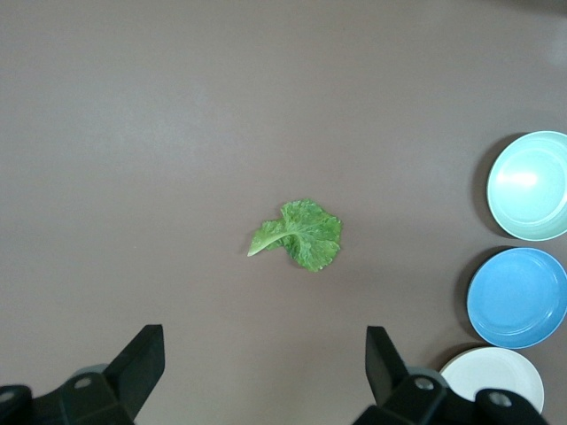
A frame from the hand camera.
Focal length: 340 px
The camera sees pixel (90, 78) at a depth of 58 centimeters.
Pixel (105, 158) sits 59 centimeters from the camera.
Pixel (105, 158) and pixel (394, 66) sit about 53 centimeters from each other.
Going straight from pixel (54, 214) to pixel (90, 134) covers 16 centimeters.
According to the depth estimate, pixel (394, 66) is 60 centimeters from the camera.
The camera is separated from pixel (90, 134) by 59 centimeters.
